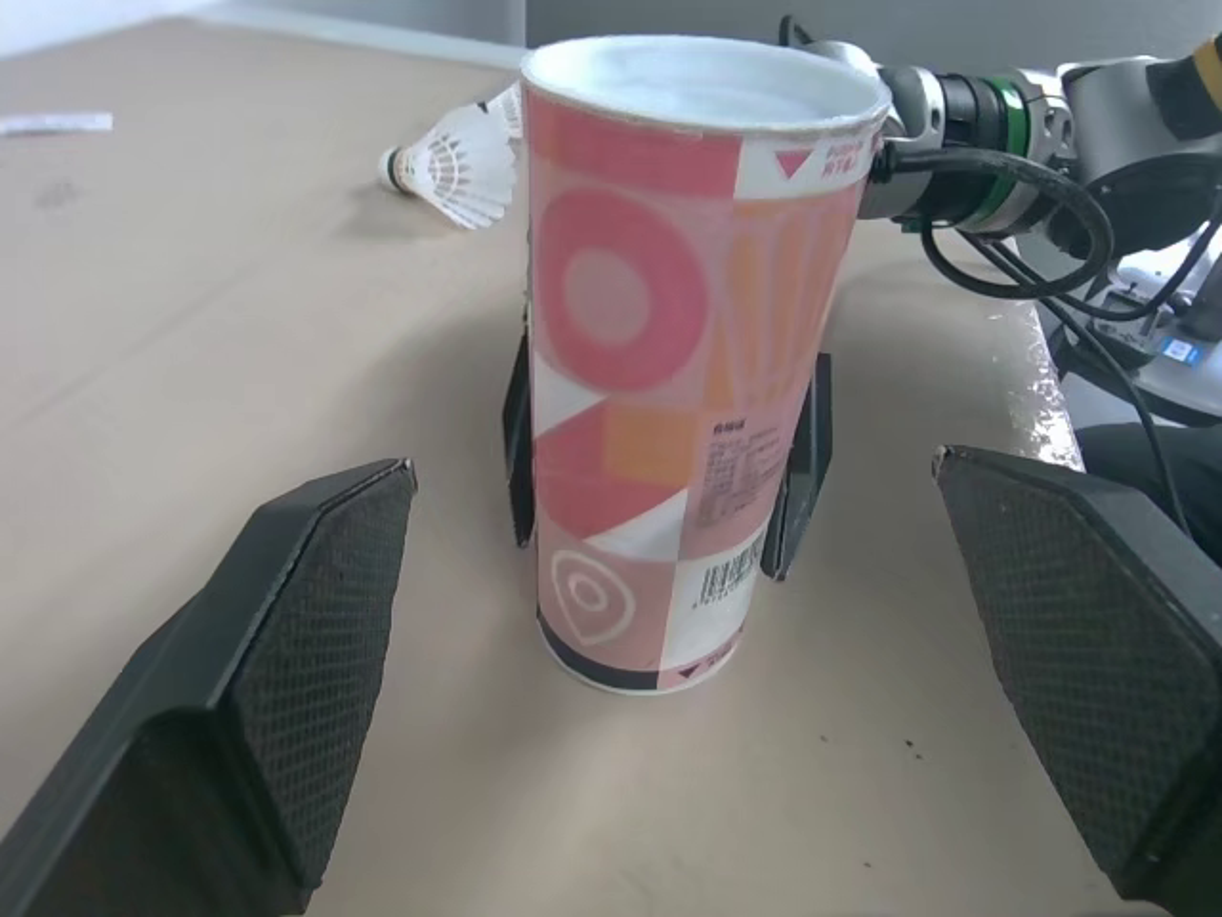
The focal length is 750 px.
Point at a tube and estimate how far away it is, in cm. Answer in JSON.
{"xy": [678, 381], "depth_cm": 14.4}
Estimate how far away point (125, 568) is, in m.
0.225
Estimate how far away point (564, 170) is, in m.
0.131
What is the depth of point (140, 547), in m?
0.232
